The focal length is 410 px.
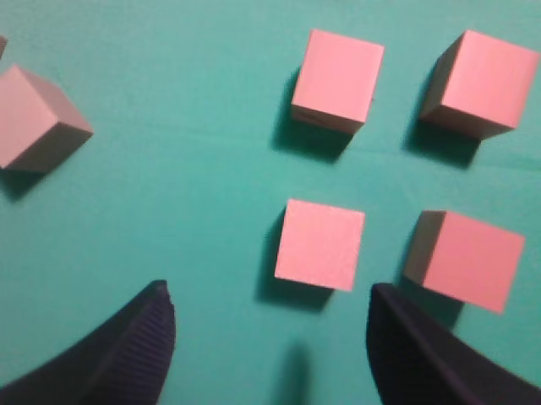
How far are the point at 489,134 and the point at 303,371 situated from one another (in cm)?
13.0

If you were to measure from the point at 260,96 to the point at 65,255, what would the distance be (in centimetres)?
11.6

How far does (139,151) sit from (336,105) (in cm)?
9.4

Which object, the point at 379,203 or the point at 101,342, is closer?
the point at 101,342

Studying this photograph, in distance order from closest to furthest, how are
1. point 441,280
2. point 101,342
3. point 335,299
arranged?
point 101,342, point 441,280, point 335,299

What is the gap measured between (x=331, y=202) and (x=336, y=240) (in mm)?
34

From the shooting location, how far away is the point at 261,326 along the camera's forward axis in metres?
0.188

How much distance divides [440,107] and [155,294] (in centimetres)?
12.6

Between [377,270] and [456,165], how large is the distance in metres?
0.058

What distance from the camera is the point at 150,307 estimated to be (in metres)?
0.099

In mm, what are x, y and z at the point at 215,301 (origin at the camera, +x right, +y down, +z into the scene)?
(-26, 52, 189)

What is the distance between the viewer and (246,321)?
0.188 m

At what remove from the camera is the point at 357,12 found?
0.628 feet

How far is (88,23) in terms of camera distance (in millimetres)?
198

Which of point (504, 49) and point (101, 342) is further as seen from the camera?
point (504, 49)

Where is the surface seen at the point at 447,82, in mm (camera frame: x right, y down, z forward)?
(68, -41, 161)

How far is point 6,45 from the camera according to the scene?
7.84 inches

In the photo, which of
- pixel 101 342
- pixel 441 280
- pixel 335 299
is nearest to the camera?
pixel 101 342

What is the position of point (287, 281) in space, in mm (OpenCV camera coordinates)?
(7, 43, 188)

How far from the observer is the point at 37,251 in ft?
0.636

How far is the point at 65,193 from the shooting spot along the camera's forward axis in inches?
7.65

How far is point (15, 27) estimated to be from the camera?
19.9 centimetres
